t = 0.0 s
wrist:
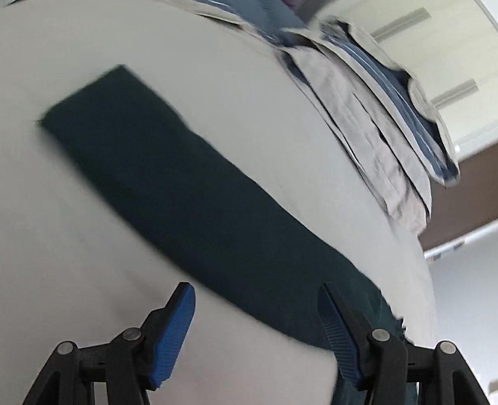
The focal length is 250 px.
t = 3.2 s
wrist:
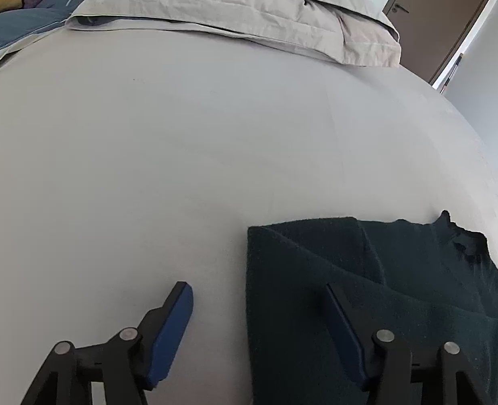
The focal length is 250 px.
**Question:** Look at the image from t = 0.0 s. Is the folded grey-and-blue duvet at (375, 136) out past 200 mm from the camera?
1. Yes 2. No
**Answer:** 1.

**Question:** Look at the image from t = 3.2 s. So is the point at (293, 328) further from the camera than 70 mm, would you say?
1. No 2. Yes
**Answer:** 2.

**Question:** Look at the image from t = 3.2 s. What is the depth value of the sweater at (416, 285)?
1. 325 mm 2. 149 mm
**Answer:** 2.

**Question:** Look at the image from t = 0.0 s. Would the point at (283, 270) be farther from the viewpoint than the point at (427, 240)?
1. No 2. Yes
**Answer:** 1.

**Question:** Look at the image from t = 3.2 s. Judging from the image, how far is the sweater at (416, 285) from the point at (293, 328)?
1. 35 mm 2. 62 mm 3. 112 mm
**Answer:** 3.

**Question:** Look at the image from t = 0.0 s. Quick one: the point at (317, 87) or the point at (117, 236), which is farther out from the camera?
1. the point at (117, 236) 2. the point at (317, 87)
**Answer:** 2.

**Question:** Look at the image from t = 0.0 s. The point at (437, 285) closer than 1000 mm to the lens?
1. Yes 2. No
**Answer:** 2.

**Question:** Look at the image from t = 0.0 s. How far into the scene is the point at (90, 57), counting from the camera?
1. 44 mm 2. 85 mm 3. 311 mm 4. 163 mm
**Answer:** 4.

